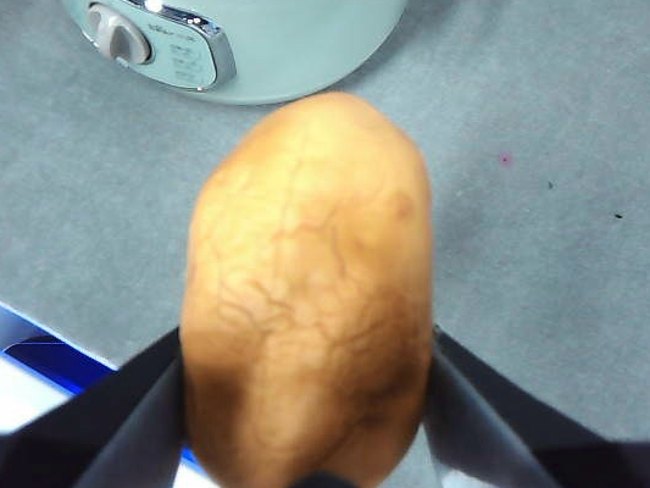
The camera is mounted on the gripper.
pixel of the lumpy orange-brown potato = (307, 304)
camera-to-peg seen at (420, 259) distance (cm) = Not in frame
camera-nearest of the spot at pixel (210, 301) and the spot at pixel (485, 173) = spot at pixel (210, 301)
